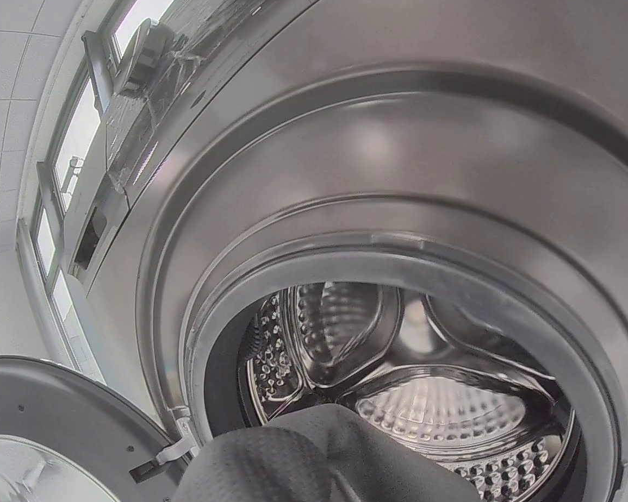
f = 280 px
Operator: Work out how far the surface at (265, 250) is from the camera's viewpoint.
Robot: 15.8 cm
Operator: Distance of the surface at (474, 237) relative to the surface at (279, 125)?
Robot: 10.3 cm
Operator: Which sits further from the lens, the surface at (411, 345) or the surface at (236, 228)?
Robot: The surface at (411, 345)
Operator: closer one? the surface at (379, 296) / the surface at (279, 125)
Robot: The surface at (279, 125)
